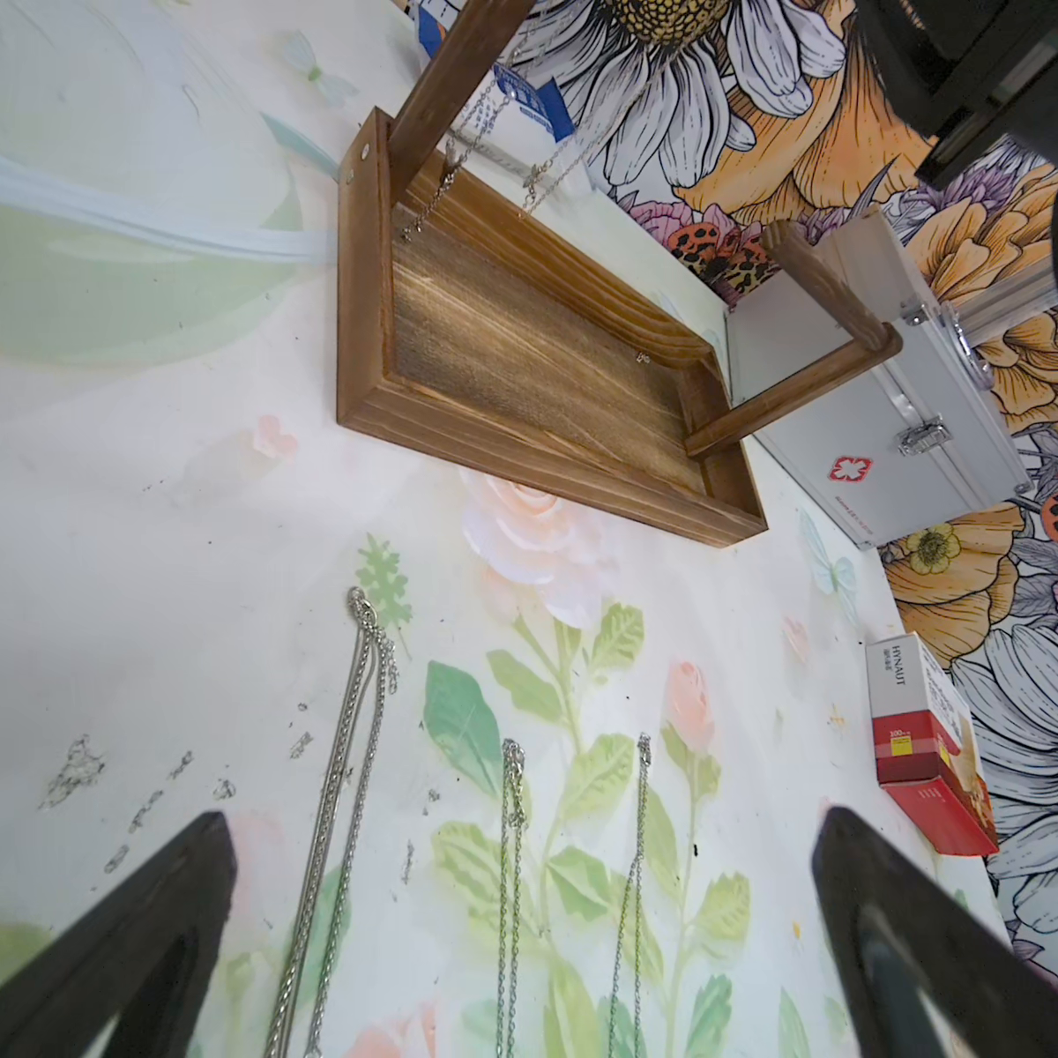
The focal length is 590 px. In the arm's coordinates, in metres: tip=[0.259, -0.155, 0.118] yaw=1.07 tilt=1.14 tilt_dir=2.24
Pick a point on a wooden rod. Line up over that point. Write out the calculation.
Wooden rod: at (853, 358)
Going straight down, the gripper lands at: (266, 861)
Error right in the picture ≈ 0.264 m
Error up in the picture ≈ 0.261 m
Picture right, in the arm's axes = (cos(yaw), sin(yaw)) = (cos(1.07), sin(1.07)) = (0.480, 0.877)
Picture up, in the arm's axes = (-sin(yaw), cos(yaw)) = (-0.877, 0.480)
Move = error right · picture right + error up · picture up = 0.264 · (0.480, 0.877) + 0.261 · (-0.877, 0.480) = (-0.102, 0.357) m
Target = tip + move = (0.259, -0.155) + (-0.102, 0.357) = (0.157, 0.202) m
Distance to move = √((-0.102)² + 0.357²) = 0.371 m
Lined up already (within 0.02 m)? 0.371 ≥ 0.02, so no
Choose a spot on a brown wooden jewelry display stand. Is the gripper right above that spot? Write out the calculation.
Brown wooden jewelry display stand: at (511, 365)
Going straight down, the gripper lands at: (266, 861)
Error right in the picture ≈ 0.088 m
Error up in the picture ≈ 0.234 m
Picture right, in the arm's axes = (cos(yaw), sin(yaw)) = (cos(1.07), sin(1.07)) = (0.480, 0.877)
Picture up, in the arm's axes = (-sin(yaw), cos(yaw)) = (-0.877, 0.480)
Move = error right · picture right + error up · picture up = 0.088 · (0.480, 0.877) + 0.234 · (-0.877, 0.480) = (-0.163, 0.189) m
Target = tip + move = (0.259, -0.155) + (-0.163, 0.189) = (0.096, 0.034) m
Distance to move = √((-0.163)² + 0.189²) = 0.250 m
Lined up (within 0.02 m)? 0.250 ≥ 0.02, so no
